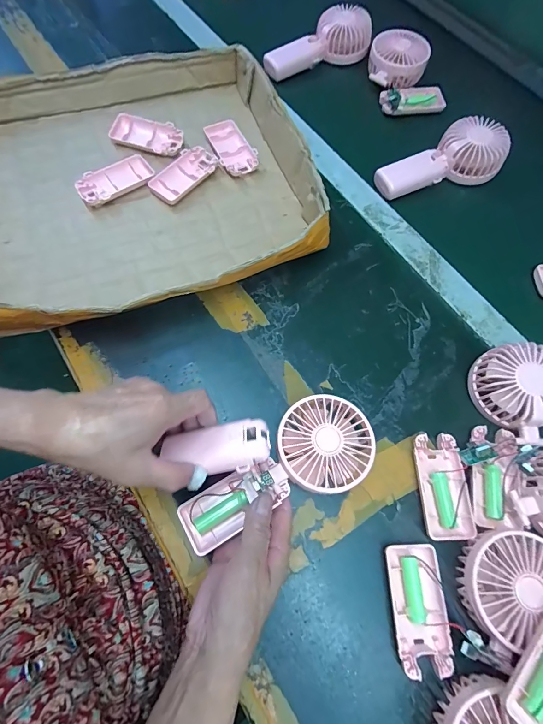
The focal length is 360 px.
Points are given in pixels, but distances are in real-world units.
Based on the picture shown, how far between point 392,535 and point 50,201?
0.556m

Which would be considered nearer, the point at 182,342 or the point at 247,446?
the point at 247,446

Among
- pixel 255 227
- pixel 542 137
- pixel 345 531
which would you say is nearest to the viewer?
pixel 345 531

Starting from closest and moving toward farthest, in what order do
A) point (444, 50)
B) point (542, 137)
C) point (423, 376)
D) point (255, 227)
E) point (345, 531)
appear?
1. point (345, 531)
2. point (423, 376)
3. point (255, 227)
4. point (542, 137)
5. point (444, 50)

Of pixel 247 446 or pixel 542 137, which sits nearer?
pixel 247 446

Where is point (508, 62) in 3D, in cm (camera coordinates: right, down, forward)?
(41.2, -52.0, 63.1)

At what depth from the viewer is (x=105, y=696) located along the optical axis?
265 millimetres

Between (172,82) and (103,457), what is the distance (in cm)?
56.1

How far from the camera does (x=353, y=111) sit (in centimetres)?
58.6

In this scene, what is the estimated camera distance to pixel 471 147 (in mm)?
481

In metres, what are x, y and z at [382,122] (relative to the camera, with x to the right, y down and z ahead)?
(0.177, -0.382, 0.578)

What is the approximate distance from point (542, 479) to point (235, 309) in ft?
1.127

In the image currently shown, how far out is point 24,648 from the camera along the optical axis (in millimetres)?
206

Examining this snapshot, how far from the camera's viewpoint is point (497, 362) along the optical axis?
0.364 meters

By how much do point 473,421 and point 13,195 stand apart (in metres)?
0.618

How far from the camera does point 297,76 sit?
592 mm

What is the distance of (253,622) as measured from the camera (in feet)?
0.811

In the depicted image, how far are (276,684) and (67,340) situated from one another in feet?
1.239

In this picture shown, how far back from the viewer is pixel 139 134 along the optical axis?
0.504m

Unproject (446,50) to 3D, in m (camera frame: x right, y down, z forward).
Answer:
(0.310, -0.550, 0.642)

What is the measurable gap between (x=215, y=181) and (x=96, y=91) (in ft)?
0.742

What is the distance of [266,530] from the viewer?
28.2cm

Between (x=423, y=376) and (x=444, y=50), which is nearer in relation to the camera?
(x=423, y=376)
